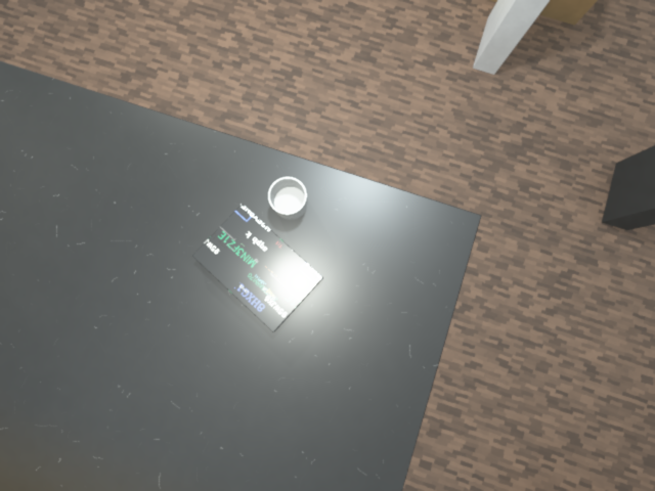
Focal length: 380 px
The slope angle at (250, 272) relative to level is 0 degrees.
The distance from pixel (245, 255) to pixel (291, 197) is 12 centimetres.
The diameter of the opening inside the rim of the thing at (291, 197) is 6 centimetres.
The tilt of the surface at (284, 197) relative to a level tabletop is 1 degree.
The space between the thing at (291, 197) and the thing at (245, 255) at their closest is 3 centimetres.
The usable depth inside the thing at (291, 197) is 4 centimetres.
